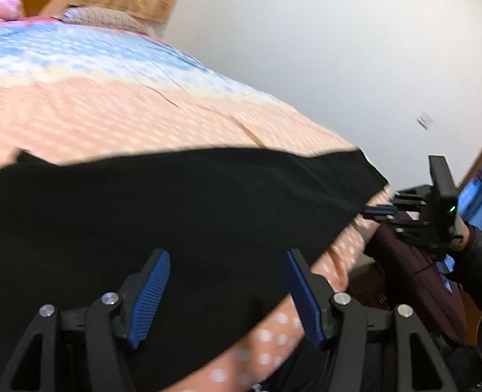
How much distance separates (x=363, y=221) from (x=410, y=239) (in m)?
0.104

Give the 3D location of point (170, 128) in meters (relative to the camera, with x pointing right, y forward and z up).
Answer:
(-0.086, 0.263, 0.083)

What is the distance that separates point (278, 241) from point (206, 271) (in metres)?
0.081

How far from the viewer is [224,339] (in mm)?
120

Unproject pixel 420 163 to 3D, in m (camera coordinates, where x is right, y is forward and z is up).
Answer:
(1.109, 1.083, 0.193)

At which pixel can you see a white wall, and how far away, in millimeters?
[344, 31], 1095 millimeters

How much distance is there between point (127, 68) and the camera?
16.57 inches

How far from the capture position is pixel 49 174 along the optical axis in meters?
0.111

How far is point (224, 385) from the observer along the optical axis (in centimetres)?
10.5

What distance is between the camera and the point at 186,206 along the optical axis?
0.166 metres

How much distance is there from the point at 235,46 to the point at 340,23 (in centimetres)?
88.5

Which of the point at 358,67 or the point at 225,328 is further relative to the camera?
the point at 358,67

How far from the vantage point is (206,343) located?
11.2 cm

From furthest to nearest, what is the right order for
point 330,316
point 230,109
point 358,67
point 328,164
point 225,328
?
point 358,67
point 230,109
point 328,164
point 225,328
point 330,316

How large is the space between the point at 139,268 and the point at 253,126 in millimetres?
337

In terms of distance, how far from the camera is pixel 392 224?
0.280 metres

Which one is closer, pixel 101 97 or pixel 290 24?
pixel 101 97

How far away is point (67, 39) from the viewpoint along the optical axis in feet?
1.506
